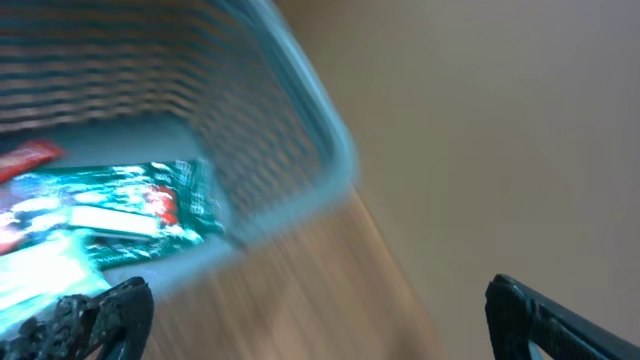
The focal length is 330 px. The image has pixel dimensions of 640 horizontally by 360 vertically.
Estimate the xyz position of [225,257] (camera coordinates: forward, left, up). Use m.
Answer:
(0.243, 0.072, -0.058)

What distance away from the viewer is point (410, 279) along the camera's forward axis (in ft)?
2.290

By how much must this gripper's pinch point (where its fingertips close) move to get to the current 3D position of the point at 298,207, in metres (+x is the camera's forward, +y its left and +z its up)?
(0.194, 0.019, 0.010)

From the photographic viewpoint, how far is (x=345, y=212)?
708 millimetres

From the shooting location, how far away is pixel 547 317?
7.0 cm

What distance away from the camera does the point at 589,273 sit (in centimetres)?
46.1

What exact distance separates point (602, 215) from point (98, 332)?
562mm

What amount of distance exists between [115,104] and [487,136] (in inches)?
21.65

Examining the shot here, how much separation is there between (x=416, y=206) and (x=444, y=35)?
0.310 meters

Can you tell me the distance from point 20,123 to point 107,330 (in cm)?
44.4

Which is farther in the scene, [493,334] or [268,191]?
[268,191]

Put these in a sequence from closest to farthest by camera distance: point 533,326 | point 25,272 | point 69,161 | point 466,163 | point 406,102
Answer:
point 533,326, point 25,272, point 69,161, point 466,163, point 406,102

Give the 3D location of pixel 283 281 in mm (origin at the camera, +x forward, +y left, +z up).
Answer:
(558, 65, -173)

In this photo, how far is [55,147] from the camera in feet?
1.362

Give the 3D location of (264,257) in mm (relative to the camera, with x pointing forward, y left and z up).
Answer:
(558, 98, -132)

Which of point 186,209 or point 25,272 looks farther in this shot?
point 186,209

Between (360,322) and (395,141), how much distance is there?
1.154 feet

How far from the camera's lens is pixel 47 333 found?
63 mm

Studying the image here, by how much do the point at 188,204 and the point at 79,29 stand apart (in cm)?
24.4

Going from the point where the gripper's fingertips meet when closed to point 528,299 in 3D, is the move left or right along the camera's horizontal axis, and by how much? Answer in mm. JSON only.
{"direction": "right", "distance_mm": 50}

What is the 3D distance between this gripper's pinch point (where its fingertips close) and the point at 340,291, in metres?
0.548

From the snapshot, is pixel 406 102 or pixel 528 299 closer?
pixel 528 299

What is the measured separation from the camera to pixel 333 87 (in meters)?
0.715

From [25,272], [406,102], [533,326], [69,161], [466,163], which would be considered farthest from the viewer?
[406,102]

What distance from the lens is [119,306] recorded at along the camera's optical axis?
7.9 cm

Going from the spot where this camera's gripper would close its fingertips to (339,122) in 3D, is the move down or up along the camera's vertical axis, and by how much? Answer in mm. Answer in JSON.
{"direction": "up", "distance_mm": 101}

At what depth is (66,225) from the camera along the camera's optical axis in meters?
0.377
